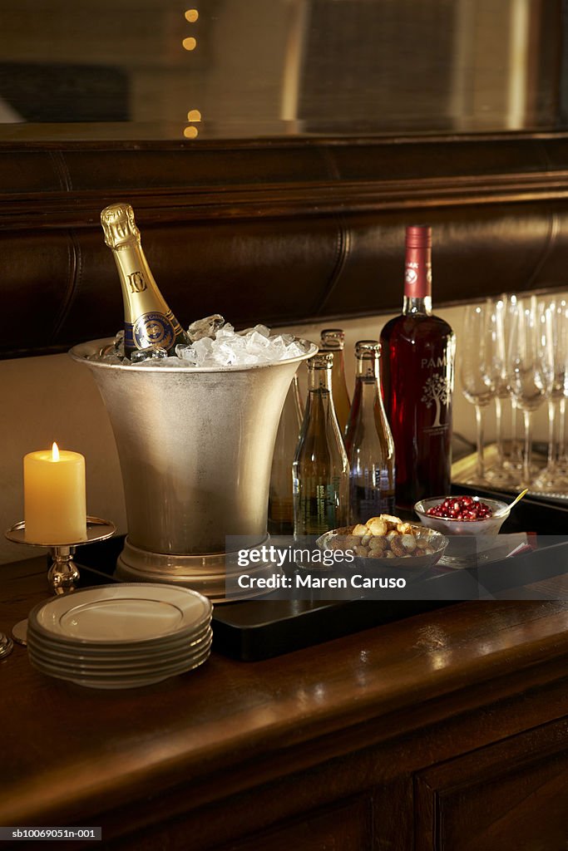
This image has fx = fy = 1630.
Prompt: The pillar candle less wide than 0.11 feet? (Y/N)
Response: N

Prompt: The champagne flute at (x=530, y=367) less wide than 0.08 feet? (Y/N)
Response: N

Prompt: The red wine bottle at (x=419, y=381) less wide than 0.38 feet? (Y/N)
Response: Y

